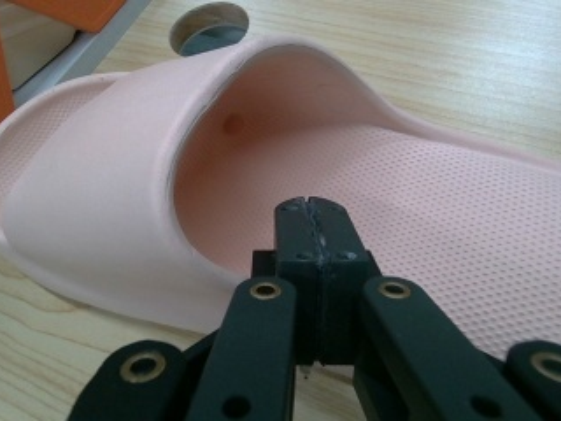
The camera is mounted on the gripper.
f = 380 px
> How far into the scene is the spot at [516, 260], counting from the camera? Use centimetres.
11
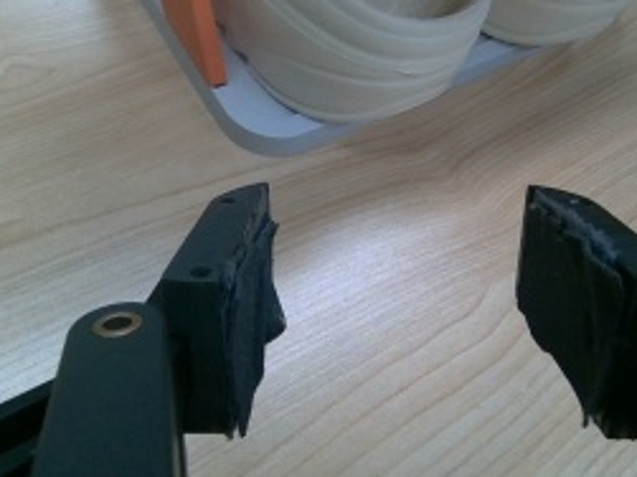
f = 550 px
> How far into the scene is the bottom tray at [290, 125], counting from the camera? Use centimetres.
20
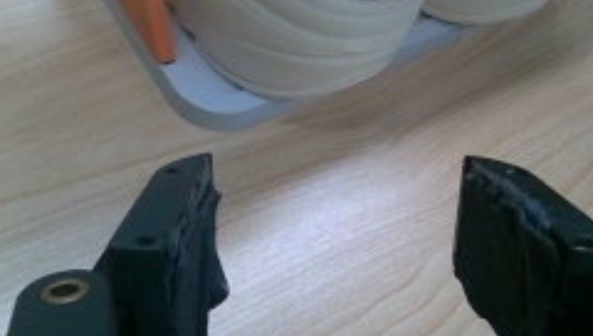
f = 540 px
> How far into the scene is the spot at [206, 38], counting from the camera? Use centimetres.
20
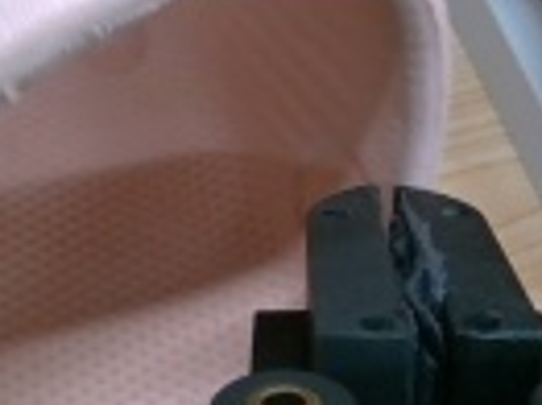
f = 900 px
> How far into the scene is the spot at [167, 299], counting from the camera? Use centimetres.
14
